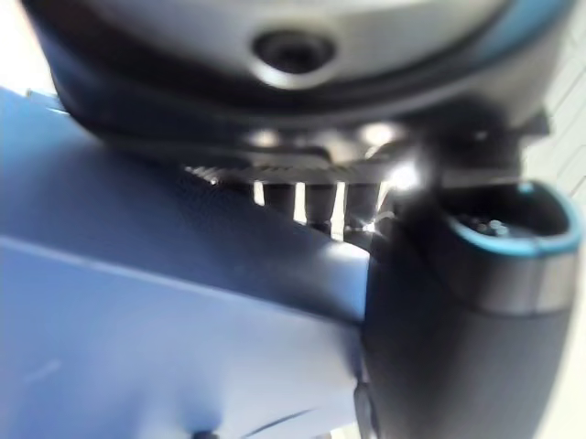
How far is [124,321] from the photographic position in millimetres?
53

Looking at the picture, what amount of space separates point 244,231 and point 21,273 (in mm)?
42

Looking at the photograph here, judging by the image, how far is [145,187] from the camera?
0.062 m

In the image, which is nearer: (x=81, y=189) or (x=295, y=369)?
(x=81, y=189)

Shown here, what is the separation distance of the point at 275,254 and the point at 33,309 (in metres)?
0.048

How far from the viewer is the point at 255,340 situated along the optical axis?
0.071 metres

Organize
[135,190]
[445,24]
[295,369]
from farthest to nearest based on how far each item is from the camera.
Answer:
[295,369] → [135,190] → [445,24]

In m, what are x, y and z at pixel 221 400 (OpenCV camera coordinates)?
(-0.024, 0.046, 0.077)

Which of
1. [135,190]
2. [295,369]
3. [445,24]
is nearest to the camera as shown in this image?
[445,24]

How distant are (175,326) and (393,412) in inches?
2.13

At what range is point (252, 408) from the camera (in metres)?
0.085

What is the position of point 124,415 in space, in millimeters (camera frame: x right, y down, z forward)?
(-44, 43, 66)

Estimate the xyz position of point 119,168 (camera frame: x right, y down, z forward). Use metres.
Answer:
(-0.042, -0.016, 0.062)

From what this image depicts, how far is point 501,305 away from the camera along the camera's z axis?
45mm

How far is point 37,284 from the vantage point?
0.145 ft

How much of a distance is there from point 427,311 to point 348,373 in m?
0.054

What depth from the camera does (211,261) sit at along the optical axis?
6.3 centimetres

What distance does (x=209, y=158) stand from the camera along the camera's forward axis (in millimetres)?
63

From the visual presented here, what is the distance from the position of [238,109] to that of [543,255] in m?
0.057

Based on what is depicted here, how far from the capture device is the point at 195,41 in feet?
0.142

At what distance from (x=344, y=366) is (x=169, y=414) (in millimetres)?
53

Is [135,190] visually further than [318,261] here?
No

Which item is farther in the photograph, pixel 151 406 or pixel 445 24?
pixel 151 406
